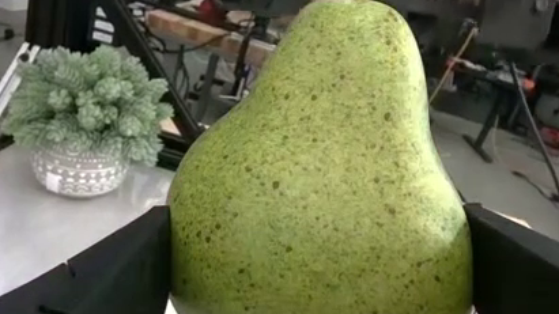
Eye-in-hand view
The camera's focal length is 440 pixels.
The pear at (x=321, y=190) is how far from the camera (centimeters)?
8.7 cm

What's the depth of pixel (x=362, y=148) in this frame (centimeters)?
8.9 cm

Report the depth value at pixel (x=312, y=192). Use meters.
0.087 m

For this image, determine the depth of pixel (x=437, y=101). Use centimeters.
424.1 cm

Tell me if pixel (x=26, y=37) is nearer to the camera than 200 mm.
No

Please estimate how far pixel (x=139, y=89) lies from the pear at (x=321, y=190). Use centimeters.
37.6 cm

